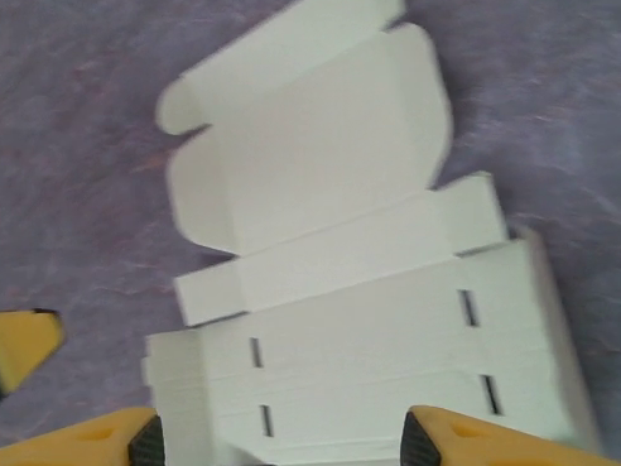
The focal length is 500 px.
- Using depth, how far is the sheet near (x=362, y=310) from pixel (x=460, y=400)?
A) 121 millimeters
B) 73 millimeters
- B
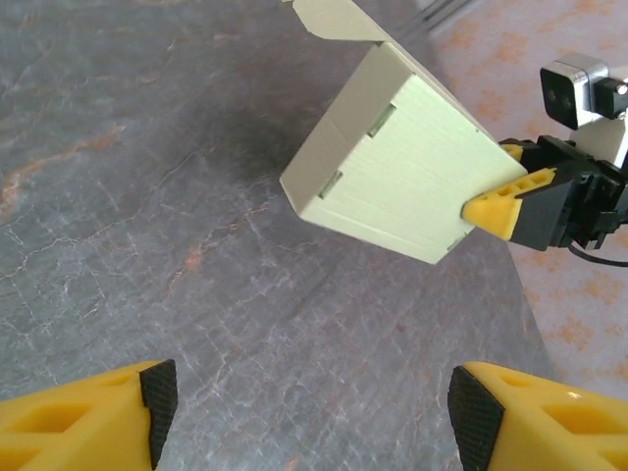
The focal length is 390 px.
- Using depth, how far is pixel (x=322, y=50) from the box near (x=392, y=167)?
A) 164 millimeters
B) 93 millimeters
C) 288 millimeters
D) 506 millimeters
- C
